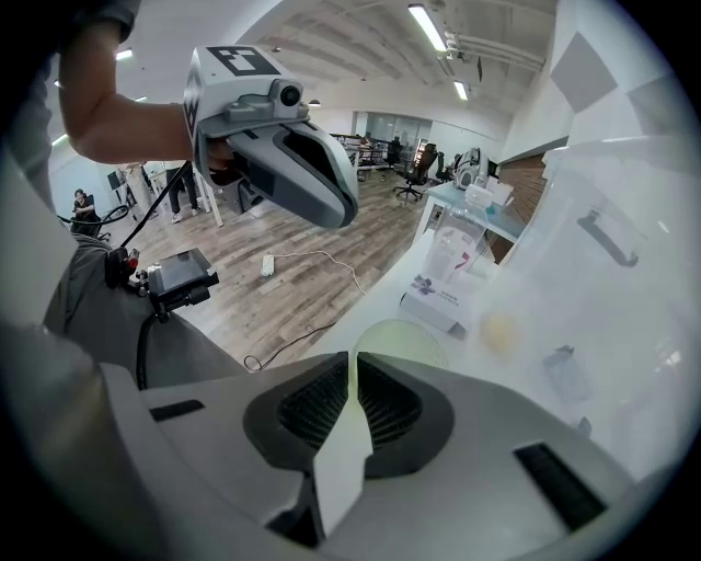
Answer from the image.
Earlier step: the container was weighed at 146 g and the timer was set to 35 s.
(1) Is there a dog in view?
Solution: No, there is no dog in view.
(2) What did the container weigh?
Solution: 146 g
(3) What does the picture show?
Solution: A fisheye view from a gripper holding a pale, flat-ended utensil beside a white table, with another hand-held gripper raised at the upper left.
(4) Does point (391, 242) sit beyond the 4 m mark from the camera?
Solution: no
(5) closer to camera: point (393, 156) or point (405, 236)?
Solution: point (405, 236)
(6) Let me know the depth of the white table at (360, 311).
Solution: 0.26 m
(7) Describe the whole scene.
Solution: A gripper in the foreground holds a pale utensil near a white table with a clear plastic container and a small white box on it. A person's arm holds a second gripper with a black-and-white marker on top. Behind them is a large room with a wood-look floor, office chairs, desks and a few people.
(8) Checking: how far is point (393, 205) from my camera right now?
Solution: 2.76 m
